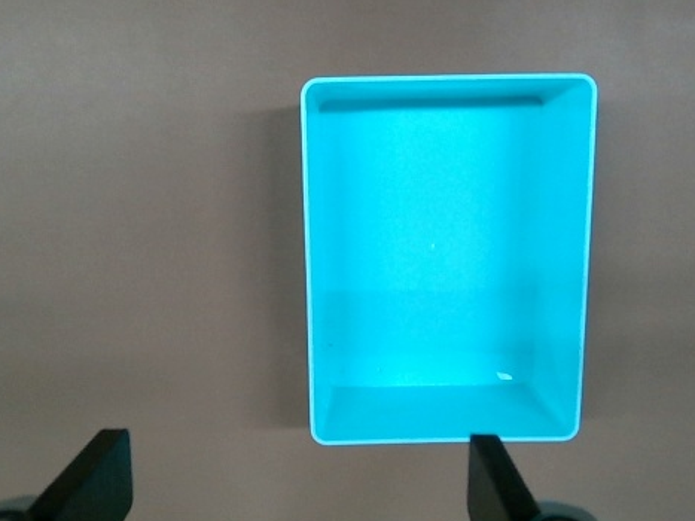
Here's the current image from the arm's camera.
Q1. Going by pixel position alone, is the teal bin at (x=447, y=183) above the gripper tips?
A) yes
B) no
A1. A

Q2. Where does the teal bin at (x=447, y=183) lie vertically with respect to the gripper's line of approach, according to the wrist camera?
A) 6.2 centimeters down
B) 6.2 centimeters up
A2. B

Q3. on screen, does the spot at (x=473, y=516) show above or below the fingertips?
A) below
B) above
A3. A

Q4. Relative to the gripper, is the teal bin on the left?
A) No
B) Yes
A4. A

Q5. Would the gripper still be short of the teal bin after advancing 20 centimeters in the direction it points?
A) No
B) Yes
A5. B

